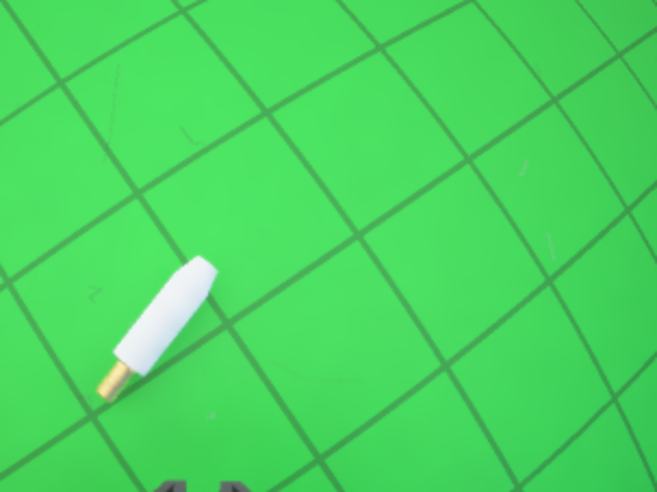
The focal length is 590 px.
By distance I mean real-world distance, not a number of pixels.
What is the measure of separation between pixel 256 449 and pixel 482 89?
0.129 m

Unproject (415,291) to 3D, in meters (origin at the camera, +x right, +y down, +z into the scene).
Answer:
(0.024, 0.012, 0.164)

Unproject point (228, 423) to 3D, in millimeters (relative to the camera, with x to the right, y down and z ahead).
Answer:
(-25, 46, 147)

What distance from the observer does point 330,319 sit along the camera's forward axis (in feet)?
0.517

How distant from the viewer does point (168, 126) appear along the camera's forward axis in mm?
161

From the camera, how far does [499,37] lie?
0.190 m

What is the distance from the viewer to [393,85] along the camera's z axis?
0.580 ft

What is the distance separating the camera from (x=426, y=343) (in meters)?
0.161

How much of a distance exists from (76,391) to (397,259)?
0.094 metres

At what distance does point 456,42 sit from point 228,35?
0.240 ft

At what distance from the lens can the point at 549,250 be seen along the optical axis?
0.175 metres

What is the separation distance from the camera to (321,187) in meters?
0.165

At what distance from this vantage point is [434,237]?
0.553 ft
